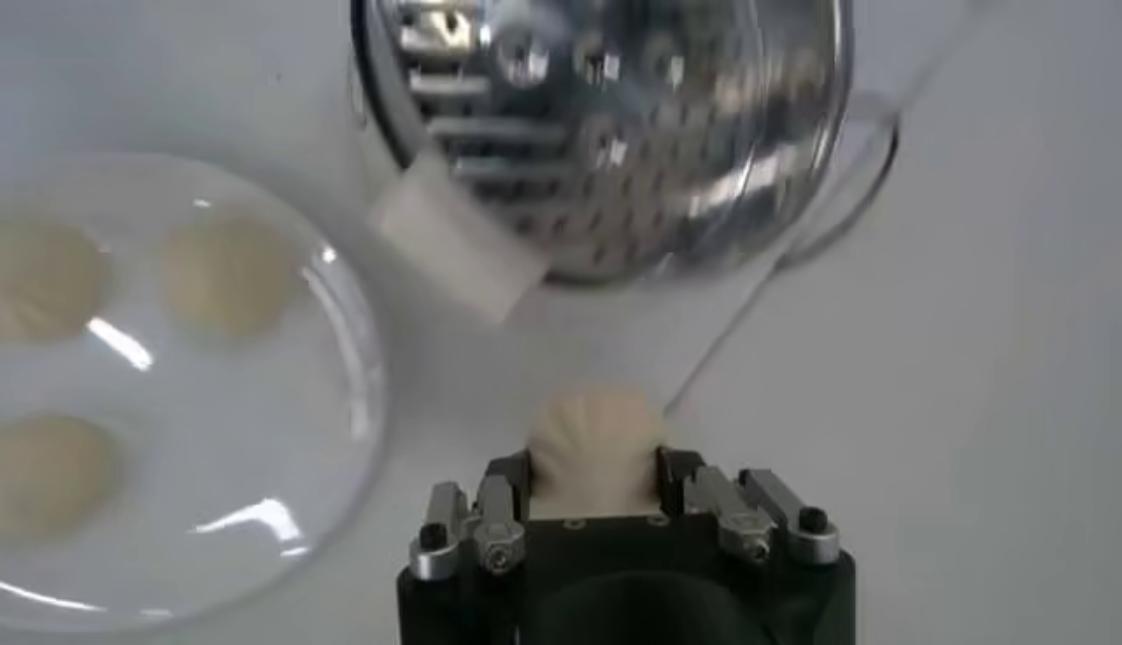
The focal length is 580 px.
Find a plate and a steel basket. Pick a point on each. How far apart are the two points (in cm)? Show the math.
Plate: pixel (344, 379), depth ≈ 45.2 cm
Steel basket: pixel (614, 121), depth ≈ 37.8 cm
Gap across the image ≈ 26.9 cm
Depth gap = 45.2 - 37.8 = 7.4 cm
Total distance = √(gap across the image² + depth gap²) = √(26.9² + 7.4²) = 27.9 cm
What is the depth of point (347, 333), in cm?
44.7
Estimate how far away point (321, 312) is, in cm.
43.9
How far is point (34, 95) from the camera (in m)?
0.366
